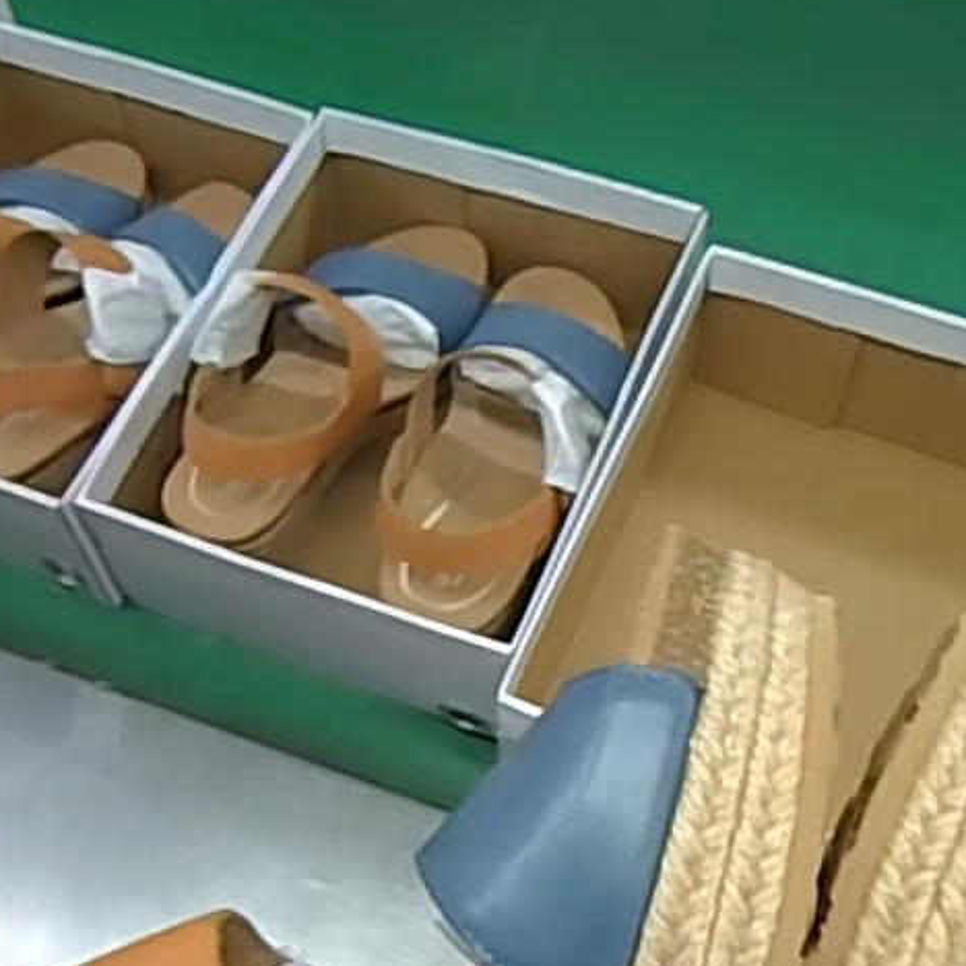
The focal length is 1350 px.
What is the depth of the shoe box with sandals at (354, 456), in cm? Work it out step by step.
Opposite edges: (486, 149), (268, 653)
Physical size ≈ 27.5 cm
Size in pixels = √((486 − 268)² + (653 − 149)²) = 549 px
Depth = focal length × physical size / size in pixels = 1350 × 27.5 / 549 = 67.6 cm
